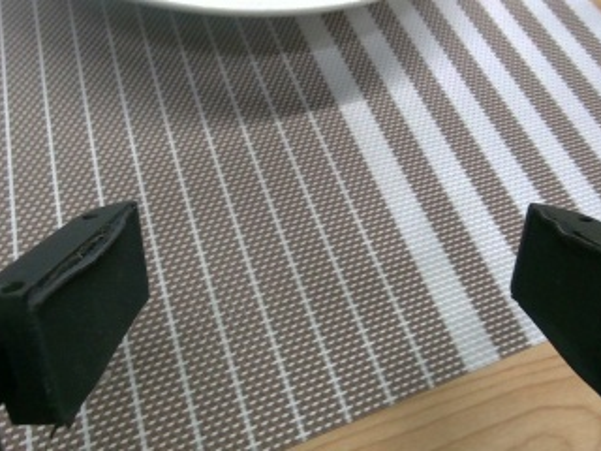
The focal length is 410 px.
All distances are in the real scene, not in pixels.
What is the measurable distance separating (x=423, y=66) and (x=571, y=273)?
0.390 ft

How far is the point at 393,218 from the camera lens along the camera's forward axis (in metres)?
0.135

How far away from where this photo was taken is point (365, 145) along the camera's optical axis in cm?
14.8

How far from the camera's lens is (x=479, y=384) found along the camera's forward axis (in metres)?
0.115

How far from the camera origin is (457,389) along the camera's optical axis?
11.4 cm

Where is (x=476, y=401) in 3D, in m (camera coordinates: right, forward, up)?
(0.049, 0.113, -0.049)

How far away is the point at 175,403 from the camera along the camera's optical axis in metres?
0.105

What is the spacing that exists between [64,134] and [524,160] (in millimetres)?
165

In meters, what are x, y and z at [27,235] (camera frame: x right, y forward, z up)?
(-0.082, 0.121, -0.003)

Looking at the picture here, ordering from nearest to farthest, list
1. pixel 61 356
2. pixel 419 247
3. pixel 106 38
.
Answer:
pixel 61 356 → pixel 419 247 → pixel 106 38

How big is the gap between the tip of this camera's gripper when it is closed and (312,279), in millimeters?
17

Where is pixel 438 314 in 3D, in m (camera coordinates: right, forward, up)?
(0.042, 0.123, -0.027)

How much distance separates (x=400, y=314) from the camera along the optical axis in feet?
0.398

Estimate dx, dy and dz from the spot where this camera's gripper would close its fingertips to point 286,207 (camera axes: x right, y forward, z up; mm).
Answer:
(-16, 21, 12)

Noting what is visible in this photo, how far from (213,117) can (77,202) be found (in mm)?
53

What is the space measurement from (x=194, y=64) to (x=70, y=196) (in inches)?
2.68

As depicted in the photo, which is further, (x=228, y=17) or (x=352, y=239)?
(x=228, y=17)

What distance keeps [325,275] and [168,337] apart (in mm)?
49

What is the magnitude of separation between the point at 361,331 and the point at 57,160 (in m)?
0.111

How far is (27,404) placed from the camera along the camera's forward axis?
0.062 meters

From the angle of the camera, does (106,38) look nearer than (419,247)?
No

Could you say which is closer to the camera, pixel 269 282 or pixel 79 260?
pixel 79 260

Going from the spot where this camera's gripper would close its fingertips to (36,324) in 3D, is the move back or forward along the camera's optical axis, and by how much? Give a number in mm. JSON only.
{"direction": "back", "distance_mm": 54}

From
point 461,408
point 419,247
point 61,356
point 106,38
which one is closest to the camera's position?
point 61,356

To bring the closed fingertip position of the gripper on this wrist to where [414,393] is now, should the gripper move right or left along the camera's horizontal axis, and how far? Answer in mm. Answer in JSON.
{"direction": "right", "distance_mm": 20}

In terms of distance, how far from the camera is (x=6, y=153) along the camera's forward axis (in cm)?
13.2

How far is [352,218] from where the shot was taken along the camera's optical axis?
0.134 metres
